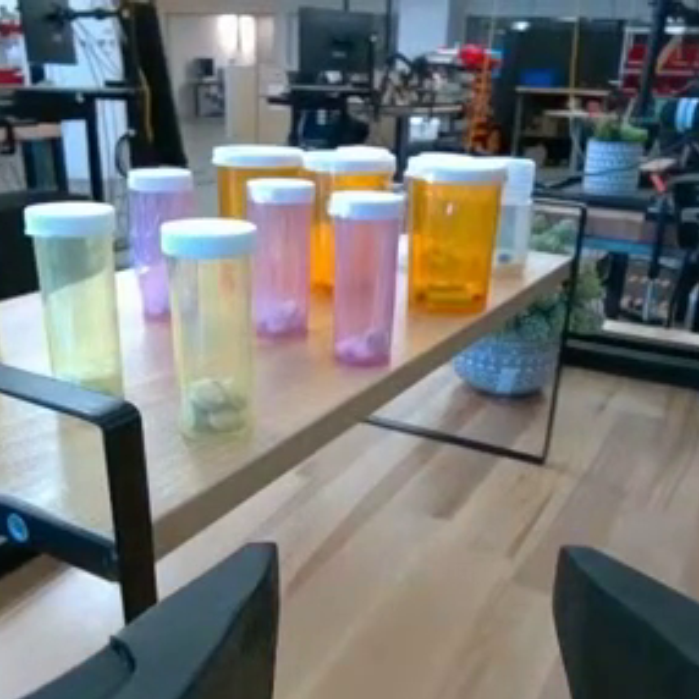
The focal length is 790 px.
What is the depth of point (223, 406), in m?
0.245
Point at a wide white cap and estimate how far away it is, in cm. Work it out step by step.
Location: (57, 218)
Edges: (25, 219), (113, 219)
Apparent size = 113 - 25 = 88 px
True size ≈ 2.6 cm
Distance from the camera = focal length × true size / apparent size = 790 × 2.6 / 88 = 23.3 cm
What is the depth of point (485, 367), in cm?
65.5
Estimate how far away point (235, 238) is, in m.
0.222
